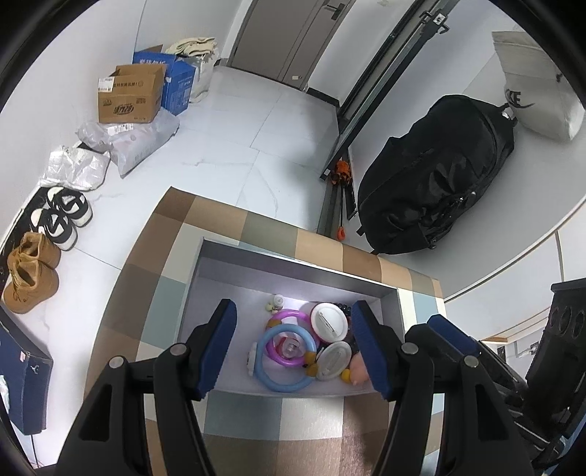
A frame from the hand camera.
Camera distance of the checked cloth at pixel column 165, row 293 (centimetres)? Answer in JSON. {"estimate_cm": 17.2}
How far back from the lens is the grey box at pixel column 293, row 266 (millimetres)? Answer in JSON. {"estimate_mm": 173}
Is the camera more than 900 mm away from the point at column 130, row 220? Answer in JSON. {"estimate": false}
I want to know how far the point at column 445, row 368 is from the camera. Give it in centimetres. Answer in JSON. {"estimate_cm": 6.3}
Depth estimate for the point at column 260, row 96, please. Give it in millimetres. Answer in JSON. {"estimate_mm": 1437}
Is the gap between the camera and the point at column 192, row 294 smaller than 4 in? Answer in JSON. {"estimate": false}
